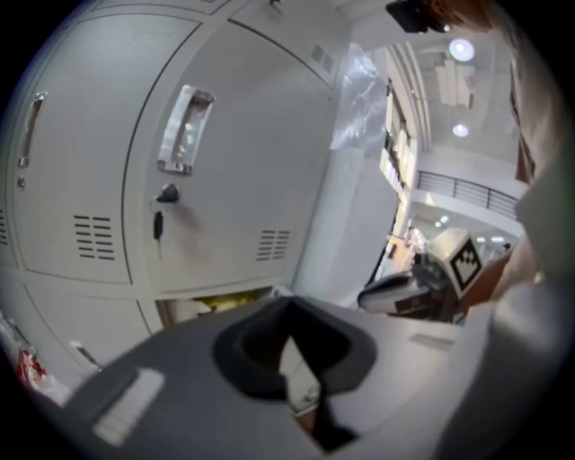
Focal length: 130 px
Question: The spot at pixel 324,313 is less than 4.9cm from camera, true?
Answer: no

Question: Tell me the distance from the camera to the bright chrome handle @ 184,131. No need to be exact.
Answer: 12cm

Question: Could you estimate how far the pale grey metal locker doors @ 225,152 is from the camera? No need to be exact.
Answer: 16cm

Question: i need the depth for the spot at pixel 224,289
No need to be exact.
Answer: 22cm

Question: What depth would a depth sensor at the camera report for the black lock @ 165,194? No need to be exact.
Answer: 13cm

